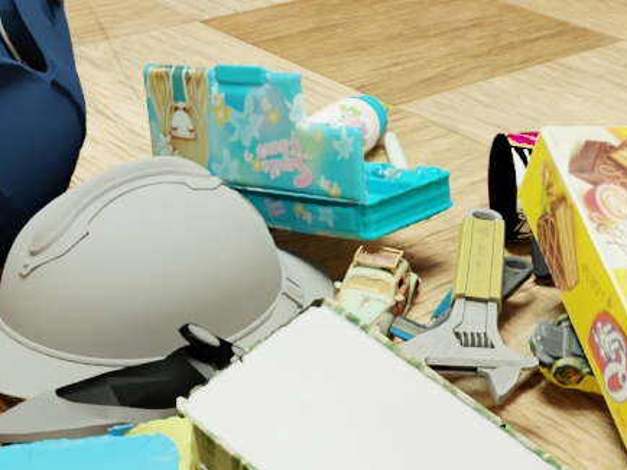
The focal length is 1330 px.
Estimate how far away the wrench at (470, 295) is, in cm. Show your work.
Edge pixels: (500, 216), (425, 365)
Physical size across the view ≈ 10.5 cm
Apparent size = sqrt((500 - 425)^2 + (365 - 216)^2) = 167 px
Depth = focal length * physical size / apparent size = 1330 * 10.5 / 167 = 83.6 cm
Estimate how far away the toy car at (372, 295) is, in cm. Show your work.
Edge pixels: (401, 250), (362, 323)
Physical size across the view ≈ 5.6 cm
Apparent size = sqrt((401 - 362)^2 + (323 - 250)^2) = 83 px
Depth = focal length * physical size / apparent size = 1330 * 5.6 / 83 = 89.7 cm
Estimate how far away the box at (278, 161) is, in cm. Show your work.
Edge pixels: (148, 122), (449, 182)
Physical size across the view ≈ 22.4 cm
Apparent size = sqrt((449 - 148)^2 + (182 - 122)^2) = 307 px
Depth = focal length * physical size / apparent size = 1330 * 22.4 / 307 = 97.0 cm
